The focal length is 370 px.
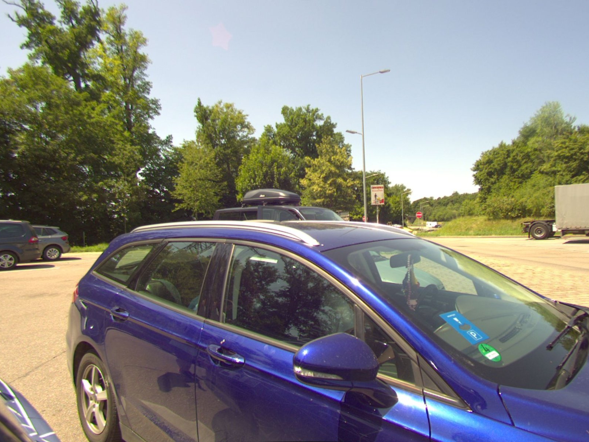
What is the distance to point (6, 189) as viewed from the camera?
2354 centimetres

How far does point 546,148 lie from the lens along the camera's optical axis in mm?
43668

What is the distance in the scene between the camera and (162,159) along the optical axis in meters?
41.4

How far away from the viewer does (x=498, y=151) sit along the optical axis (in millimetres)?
46350

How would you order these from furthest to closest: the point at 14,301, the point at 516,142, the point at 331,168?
the point at 516,142, the point at 331,168, the point at 14,301

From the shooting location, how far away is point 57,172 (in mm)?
27076

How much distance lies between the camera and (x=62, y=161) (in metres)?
29.6

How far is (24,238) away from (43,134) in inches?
623

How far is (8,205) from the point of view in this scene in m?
24.9

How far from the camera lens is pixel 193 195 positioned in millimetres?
32782

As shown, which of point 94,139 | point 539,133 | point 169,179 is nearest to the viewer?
point 94,139

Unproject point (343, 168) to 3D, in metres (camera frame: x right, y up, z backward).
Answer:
(3.28, 3.42, -24.25)

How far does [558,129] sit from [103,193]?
47.1 meters

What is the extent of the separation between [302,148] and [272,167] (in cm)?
3608

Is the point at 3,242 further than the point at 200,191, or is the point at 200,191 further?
the point at 200,191

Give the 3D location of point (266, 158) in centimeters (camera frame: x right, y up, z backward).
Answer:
(-265, 583, -3516)

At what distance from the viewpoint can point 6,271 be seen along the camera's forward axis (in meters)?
13.1

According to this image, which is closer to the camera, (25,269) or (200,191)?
(25,269)

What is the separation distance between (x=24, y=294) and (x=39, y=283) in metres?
1.81

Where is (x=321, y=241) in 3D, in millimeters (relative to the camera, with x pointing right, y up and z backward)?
(192, -141, -2557)

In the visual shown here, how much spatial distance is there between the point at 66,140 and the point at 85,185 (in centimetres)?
335

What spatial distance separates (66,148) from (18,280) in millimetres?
19105

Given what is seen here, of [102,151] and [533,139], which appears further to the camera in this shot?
[533,139]
